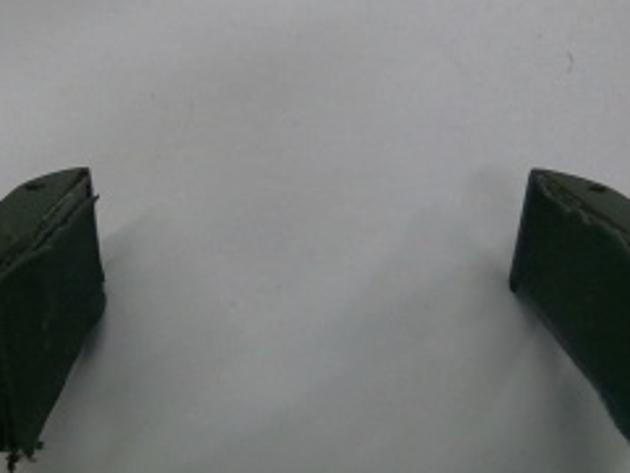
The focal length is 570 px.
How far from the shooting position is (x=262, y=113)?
0.397 ft

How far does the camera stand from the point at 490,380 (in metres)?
0.102

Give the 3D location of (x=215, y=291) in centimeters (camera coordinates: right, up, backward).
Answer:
(-1.8, -1.0, -10.4)

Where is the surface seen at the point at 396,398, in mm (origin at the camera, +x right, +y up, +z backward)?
(14, -28, -100)

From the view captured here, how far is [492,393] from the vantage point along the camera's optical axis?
0.332 feet

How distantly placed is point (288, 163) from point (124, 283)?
4.0 cm

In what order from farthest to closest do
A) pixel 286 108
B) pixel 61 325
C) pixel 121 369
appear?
pixel 286 108 > pixel 121 369 > pixel 61 325

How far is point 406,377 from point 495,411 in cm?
1.6

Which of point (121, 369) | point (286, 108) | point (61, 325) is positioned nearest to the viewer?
point (61, 325)

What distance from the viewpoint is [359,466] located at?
95mm

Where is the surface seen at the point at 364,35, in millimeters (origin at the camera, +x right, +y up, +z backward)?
(11, 47, -132)

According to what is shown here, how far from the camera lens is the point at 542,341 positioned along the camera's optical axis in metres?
0.106

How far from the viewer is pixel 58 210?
0.244ft

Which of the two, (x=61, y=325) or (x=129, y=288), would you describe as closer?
(x=61, y=325)

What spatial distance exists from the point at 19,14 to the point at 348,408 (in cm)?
11.5

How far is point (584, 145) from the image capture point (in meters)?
0.124

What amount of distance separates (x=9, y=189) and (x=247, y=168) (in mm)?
48

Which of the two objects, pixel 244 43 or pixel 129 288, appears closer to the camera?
pixel 129 288

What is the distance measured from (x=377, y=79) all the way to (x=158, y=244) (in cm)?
6.0

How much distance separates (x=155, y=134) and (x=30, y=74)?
0.110ft

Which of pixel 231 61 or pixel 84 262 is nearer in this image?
pixel 84 262

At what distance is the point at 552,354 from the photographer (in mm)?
105

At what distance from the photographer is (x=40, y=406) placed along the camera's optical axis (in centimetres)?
6.8
